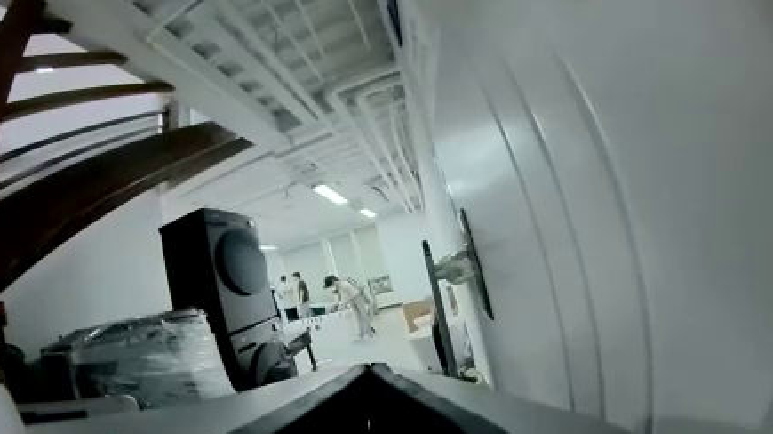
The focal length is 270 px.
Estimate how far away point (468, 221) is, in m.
0.74
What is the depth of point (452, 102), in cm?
49.9
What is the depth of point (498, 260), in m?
0.53
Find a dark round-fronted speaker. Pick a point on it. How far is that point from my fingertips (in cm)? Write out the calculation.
Where the fingertips would meet: at (355, 358), depth ≈ 10.7 cm
Dark round-fronted speaker: at (242, 267), depth ≈ 177.3 cm
Ahead = object depth - fingertip depth = 177.3 - 10.7 = 166.6 cm
Right of the fingertips ≈ -89.7 cm
Down from the fingertips ≈ 19.5 cm
Distance = √(ahead² + right² + down²) = √(166.6² + (-89.7)² + 19.5²) = 190.2 cm
